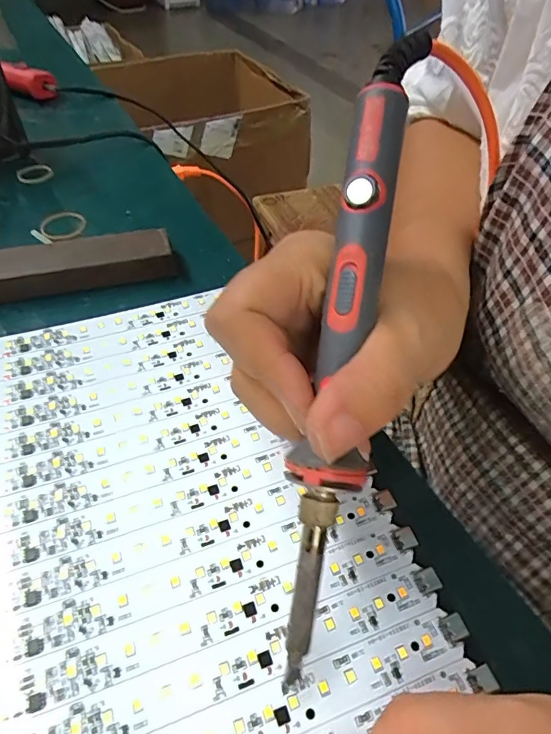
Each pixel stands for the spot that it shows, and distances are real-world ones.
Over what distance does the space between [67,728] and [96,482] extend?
3.48 inches

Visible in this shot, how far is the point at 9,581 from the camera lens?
0.607 ft

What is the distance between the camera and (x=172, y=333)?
0.28 meters

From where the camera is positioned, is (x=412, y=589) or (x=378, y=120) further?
(x=412, y=589)

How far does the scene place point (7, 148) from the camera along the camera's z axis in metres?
0.41

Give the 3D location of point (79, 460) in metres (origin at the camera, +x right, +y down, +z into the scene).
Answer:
(-0.090, 0.043, 0.221)

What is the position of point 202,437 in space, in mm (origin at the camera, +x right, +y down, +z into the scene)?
(-35, 34, 229)

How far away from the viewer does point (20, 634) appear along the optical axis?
17.3 centimetres

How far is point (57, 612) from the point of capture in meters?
0.18

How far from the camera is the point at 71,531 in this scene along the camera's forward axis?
0.651ft

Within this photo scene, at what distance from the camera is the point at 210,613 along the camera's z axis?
0.18m

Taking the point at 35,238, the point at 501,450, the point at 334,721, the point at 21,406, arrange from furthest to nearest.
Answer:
the point at 35,238, the point at 501,450, the point at 21,406, the point at 334,721

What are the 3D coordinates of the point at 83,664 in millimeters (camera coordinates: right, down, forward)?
(-67, 104, 168)

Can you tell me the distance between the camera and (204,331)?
0.28m

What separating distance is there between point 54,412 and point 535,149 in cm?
25.3

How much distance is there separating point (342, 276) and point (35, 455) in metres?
0.16

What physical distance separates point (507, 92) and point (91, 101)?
43.7 centimetres

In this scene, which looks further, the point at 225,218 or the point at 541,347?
the point at 225,218

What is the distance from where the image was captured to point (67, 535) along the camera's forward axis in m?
0.20

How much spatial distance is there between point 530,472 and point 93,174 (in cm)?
39.0

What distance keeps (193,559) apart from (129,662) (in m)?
0.04

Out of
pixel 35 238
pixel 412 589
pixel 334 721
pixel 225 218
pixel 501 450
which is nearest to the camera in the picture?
pixel 334 721

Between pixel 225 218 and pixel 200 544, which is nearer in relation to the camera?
pixel 200 544
